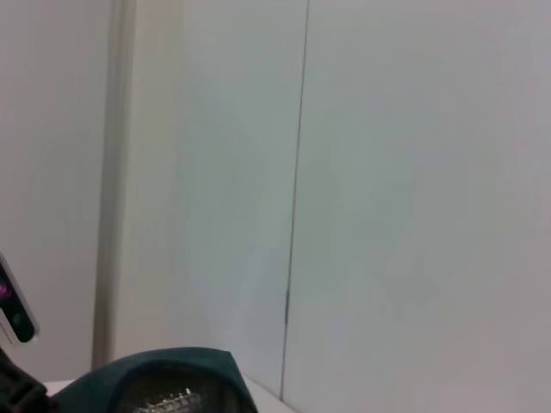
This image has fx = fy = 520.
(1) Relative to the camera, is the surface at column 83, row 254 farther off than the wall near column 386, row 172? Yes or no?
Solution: yes
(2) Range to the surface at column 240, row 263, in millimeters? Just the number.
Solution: 700
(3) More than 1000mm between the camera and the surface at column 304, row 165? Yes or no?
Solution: no
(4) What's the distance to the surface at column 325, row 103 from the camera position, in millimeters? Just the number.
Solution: 554
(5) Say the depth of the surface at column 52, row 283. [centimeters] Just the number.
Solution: 109.9
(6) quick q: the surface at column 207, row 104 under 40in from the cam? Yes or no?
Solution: yes
